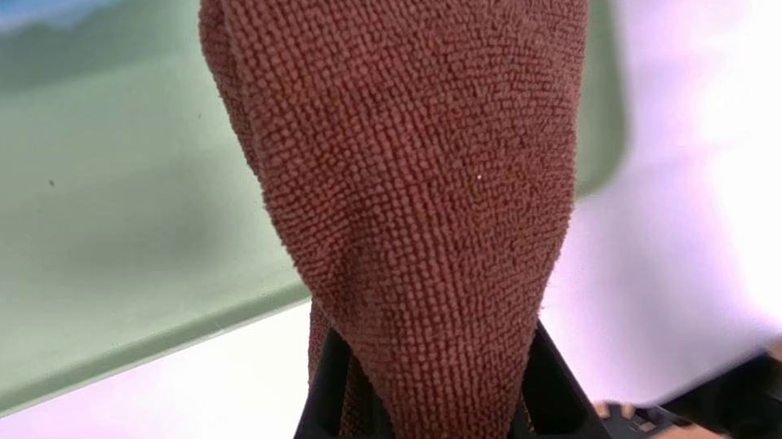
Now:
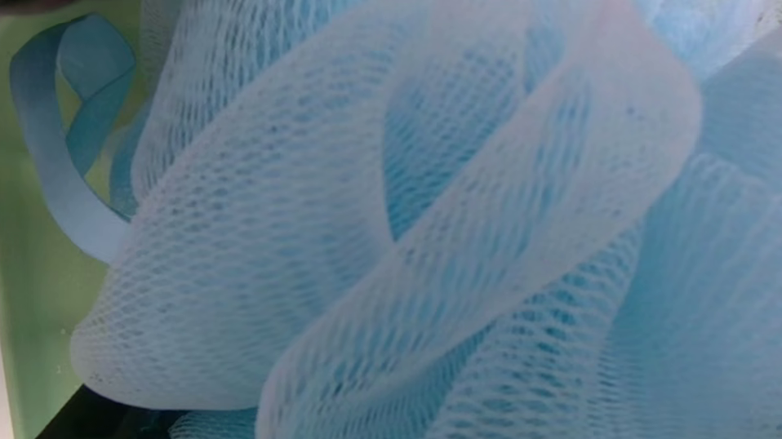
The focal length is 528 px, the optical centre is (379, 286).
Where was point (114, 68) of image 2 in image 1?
out of view
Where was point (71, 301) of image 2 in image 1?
out of view
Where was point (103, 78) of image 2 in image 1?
out of view
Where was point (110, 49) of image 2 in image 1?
out of view
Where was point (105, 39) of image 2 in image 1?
out of view
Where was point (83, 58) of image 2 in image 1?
out of view
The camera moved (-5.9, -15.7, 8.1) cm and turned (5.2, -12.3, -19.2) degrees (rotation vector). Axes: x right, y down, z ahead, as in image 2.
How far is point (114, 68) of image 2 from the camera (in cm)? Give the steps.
In image 1: out of view, so can't triangulate
Depth ≈ 12.5 cm
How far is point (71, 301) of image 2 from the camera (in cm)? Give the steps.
In image 1: out of view, so can't triangulate
Depth ≈ 15.4 cm
